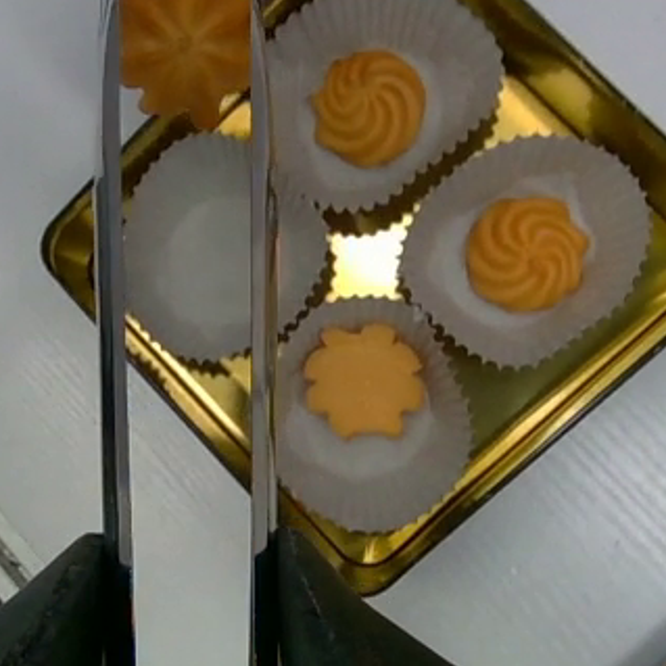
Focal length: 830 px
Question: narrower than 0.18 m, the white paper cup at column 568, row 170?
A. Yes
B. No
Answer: A.

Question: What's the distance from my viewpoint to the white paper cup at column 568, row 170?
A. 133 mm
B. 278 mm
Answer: B.

